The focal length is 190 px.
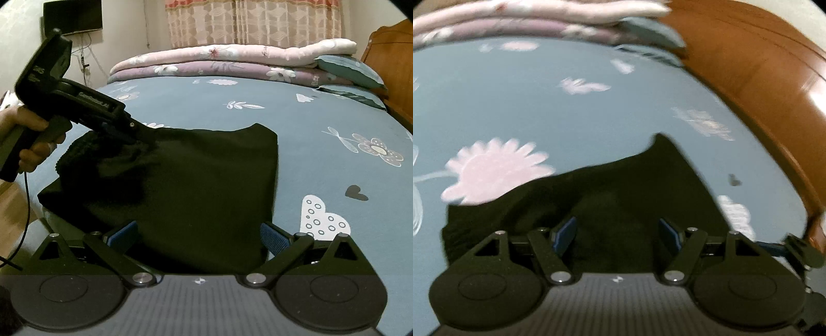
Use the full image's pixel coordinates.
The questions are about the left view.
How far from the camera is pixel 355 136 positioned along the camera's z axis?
35.1 centimetres

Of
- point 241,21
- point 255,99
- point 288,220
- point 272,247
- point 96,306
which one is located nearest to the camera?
point 96,306

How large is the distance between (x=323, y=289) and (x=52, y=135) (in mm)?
263

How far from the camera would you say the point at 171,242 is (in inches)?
6.70

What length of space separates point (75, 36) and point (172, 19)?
4.713 ft

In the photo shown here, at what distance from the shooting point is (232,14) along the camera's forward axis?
1709 mm

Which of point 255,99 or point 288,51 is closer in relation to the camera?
point 255,99

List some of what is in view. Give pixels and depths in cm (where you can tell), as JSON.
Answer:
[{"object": "cable", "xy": [28, 207]}, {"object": "black garment", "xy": [194, 181], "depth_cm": 22.9}, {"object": "floor", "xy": [10, 202]}, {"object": "blue pillow", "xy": [348, 70], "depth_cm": 62.5}, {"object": "blue flowered bedsheet", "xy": [297, 116], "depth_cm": 43.7}, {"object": "wooden headboard", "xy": [392, 64]}]

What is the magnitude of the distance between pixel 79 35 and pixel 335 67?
7.184ft

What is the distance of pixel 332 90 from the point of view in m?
0.720

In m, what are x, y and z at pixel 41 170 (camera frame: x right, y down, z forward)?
(-0.365, -0.017, 0.329)

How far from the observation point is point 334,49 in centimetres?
61.6

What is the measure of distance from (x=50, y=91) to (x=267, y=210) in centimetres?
26.3

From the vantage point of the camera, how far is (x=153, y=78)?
1113mm

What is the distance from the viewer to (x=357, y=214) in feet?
0.593

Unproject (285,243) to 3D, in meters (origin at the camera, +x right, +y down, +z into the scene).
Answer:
(0.045, 0.035, 0.090)

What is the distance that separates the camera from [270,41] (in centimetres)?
175.1

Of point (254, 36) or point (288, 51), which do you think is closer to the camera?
point (288, 51)
